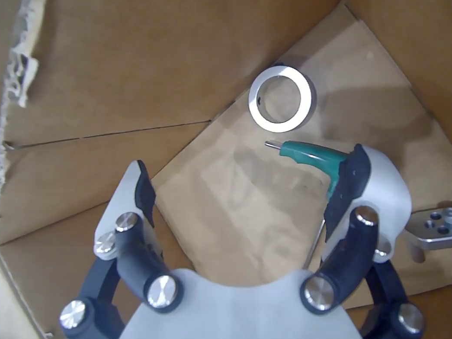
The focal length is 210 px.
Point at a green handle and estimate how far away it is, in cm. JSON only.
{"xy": [325, 158], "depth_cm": 15.2}
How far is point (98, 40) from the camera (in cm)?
6.6
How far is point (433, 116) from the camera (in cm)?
13.2
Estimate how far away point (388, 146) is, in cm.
14.8
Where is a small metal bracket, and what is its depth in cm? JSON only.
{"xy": [450, 227], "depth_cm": 12.5}
